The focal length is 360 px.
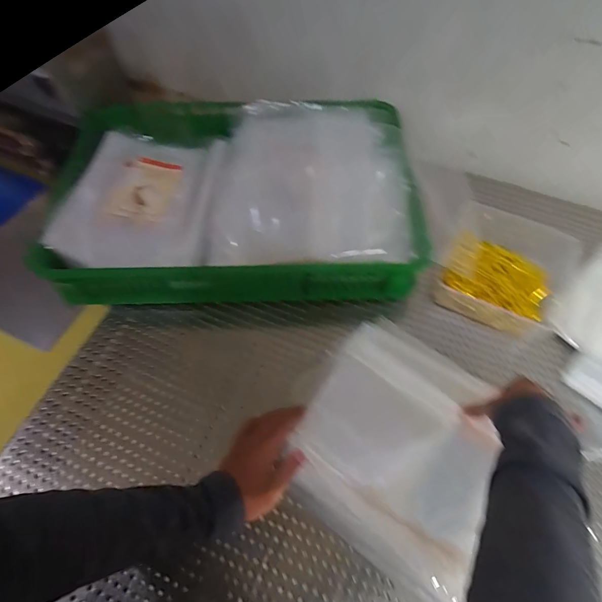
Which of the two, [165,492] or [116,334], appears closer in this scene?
[165,492]

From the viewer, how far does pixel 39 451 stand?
48.1 centimetres

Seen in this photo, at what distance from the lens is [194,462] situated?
48.2 centimetres

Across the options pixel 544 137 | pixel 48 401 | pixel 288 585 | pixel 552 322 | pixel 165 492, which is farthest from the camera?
pixel 544 137

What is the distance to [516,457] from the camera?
1.098 feet

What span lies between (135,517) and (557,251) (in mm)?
730

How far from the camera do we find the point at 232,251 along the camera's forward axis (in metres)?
0.675

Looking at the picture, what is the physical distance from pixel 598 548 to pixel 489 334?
0.293 meters

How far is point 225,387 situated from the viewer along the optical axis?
0.542m

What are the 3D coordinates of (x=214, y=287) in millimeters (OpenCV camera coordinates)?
(-135, -22, 557)

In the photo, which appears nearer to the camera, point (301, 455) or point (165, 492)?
point (165, 492)

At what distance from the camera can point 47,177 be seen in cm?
74.8

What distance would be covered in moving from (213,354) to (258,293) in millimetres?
120

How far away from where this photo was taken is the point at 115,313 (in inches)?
22.72

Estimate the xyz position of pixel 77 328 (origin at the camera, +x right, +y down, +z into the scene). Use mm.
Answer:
(-479, 58, 768)

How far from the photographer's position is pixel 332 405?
48.8 cm

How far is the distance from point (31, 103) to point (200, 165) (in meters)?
0.278

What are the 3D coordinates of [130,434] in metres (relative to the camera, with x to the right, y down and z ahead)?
(-0.238, 0.187, 0.501)

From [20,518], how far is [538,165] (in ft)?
3.038

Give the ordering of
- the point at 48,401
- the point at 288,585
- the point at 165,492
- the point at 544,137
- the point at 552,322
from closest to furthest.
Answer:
the point at 165,492 < the point at 288,585 < the point at 48,401 < the point at 552,322 < the point at 544,137

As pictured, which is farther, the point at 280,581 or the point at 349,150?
the point at 349,150

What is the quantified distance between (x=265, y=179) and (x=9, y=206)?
639 mm

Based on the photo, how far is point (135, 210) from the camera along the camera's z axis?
602 millimetres
